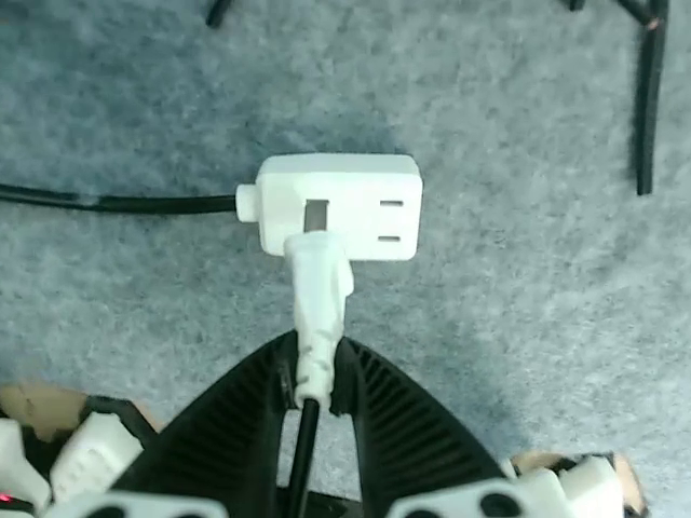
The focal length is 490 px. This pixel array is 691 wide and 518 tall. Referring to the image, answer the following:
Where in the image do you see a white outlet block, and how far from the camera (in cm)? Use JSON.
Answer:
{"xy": [356, 206], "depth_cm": 14.3}

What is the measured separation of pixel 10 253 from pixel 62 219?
0.023 m

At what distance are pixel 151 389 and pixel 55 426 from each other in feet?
0.160

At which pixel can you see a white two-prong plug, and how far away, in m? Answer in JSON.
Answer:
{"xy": [321, 283], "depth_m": 0.130}

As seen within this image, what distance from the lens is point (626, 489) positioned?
0.256m

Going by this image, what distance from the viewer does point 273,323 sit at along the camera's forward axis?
186mm

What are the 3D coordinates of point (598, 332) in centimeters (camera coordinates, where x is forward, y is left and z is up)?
(20.0, -9.8, -3.0)

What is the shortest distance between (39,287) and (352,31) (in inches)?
5.36

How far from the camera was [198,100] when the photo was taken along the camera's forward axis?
5.65 inches

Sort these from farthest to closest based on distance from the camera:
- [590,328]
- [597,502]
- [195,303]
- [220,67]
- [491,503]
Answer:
[597,502]
[590,328]
[195,303]
[220,67]
[491,503]

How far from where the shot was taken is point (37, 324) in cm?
17.8

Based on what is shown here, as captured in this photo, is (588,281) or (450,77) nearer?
(450,77)

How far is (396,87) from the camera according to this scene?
0.479ft

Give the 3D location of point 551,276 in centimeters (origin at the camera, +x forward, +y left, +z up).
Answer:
(18.4, -7.3, -0.7)

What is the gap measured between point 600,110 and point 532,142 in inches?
0.88

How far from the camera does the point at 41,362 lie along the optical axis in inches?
7.32

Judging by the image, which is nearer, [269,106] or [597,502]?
[269,106]

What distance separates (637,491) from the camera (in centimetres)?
25.7

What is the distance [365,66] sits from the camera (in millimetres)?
142
